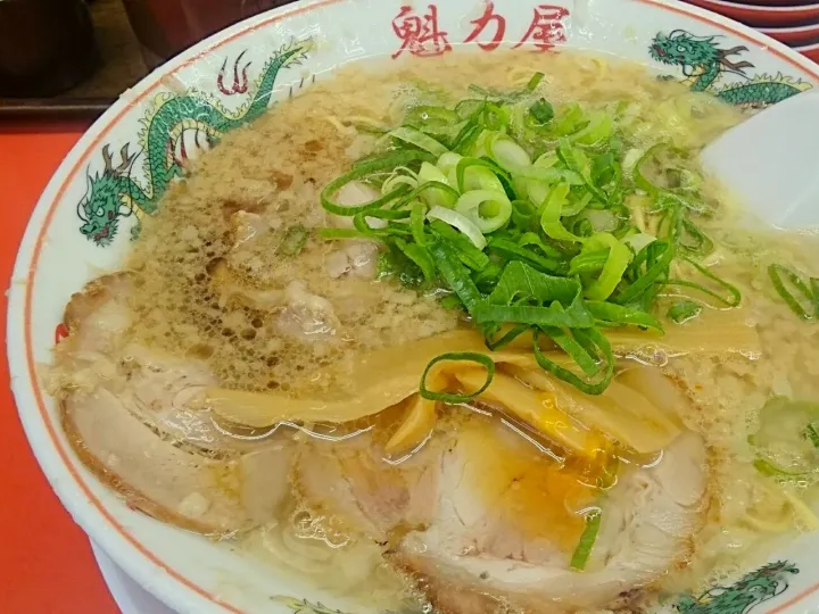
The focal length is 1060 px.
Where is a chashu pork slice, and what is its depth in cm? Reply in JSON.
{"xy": [159, 424], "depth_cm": 21.3}
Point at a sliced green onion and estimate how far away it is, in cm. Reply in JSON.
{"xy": [803, 438], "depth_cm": 22.9}
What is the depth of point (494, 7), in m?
0.308
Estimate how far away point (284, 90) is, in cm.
29.4
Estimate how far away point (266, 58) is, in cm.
28.8
